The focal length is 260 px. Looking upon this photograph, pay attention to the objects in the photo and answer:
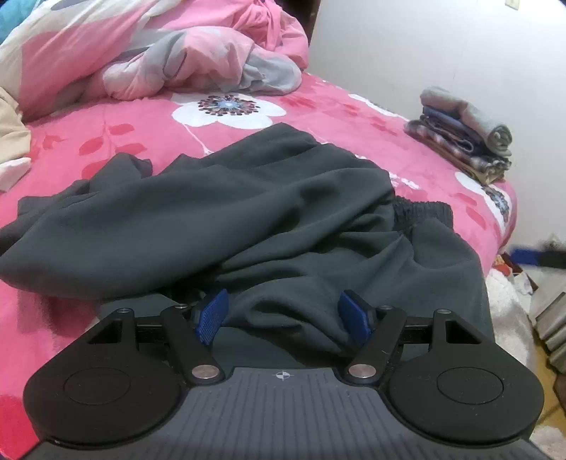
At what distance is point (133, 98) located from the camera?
45.0cm

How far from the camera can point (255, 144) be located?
0.236 meters

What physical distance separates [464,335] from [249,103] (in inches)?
21.94

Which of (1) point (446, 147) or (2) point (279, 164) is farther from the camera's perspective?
(1) point (446, 147)

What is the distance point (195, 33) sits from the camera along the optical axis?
1.292 ft

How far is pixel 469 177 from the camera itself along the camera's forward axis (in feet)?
1.563

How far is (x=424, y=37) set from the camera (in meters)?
1.070

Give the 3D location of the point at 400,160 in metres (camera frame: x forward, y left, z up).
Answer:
(0.434, -0.211, 0.131)

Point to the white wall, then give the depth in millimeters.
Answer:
(424,46), 1102 millimeters

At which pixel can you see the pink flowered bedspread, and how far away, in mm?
(148, 120), 392 mm

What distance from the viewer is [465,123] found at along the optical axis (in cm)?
45.2

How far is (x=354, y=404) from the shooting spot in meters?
0.050

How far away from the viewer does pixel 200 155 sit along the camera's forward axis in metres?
0.326

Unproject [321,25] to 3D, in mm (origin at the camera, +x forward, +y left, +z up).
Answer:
(1609, -295, 1647)

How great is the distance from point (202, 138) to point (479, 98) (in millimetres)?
1436

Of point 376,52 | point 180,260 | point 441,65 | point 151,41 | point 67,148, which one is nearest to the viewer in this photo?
point 180,260

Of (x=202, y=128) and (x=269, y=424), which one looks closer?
(x=269, y=424)

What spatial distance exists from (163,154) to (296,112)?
1.058ft

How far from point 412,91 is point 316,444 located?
1.722 meters
